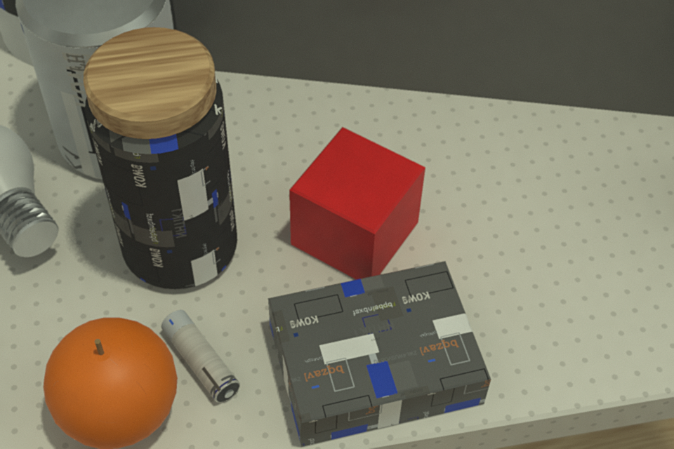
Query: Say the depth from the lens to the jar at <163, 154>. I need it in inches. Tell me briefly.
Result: Roughly 17.9 inches from the viewpoint.
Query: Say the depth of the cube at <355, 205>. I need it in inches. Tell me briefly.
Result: Roughly 20.4 inches from the viewpoint.
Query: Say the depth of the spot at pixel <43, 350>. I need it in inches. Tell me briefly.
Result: Roughly 20.7 inches from the viewpoint.
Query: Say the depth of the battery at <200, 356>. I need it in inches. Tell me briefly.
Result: Roughly 20.0 inches from the viewpoint.
